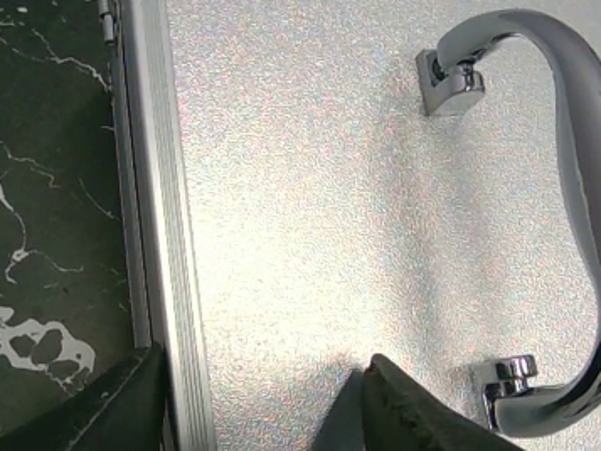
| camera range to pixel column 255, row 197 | 15.3 cm |
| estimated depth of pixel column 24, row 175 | 29.8 cm |
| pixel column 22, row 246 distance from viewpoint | 28.9 cm |
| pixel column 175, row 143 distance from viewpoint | 15.1 cm |
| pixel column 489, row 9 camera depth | 19.1 cm |
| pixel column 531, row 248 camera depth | 17.5 cm |
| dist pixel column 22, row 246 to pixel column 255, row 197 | 17.8 cm |
